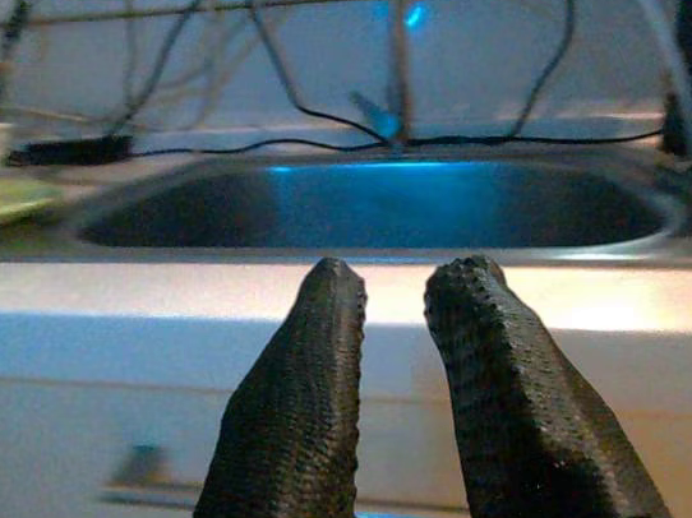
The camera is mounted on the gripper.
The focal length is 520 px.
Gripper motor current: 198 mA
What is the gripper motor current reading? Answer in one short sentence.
The gripper motor current is 198 mA.
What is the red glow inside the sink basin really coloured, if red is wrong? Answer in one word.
Blue
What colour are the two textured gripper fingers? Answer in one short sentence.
The gripper fingers are black.
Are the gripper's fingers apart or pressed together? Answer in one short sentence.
The gripper's fingers are apart.
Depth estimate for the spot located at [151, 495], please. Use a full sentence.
The z-distance from the camera to the spot located at [151, 495] is 263 mm.
